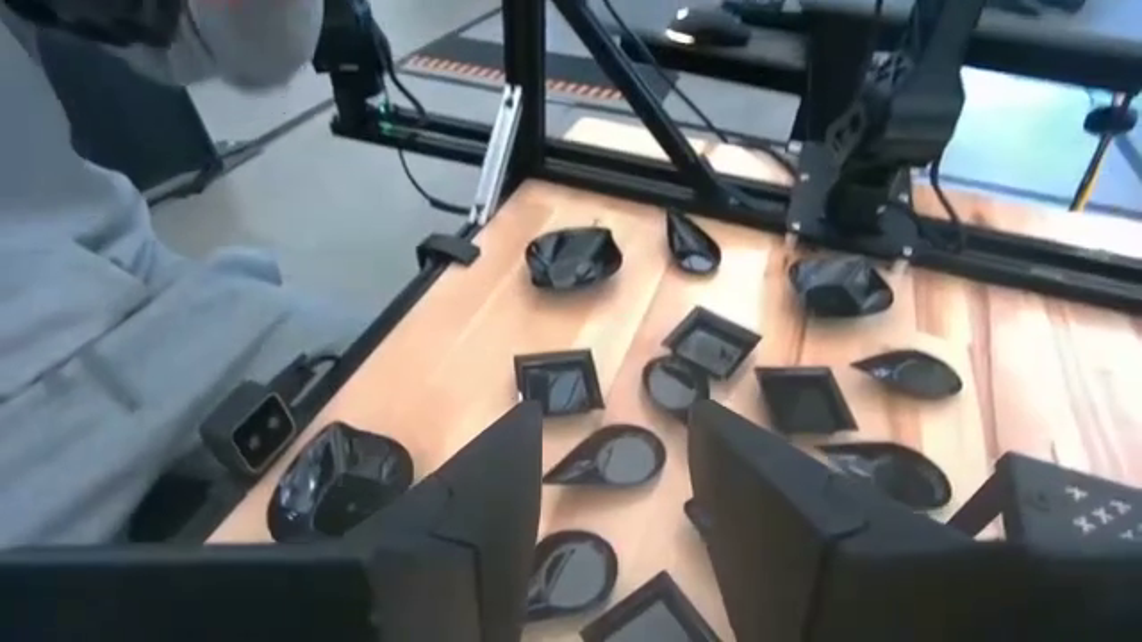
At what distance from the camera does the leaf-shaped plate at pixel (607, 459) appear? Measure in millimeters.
398 mm

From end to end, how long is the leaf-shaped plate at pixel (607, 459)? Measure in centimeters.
7.0 cm

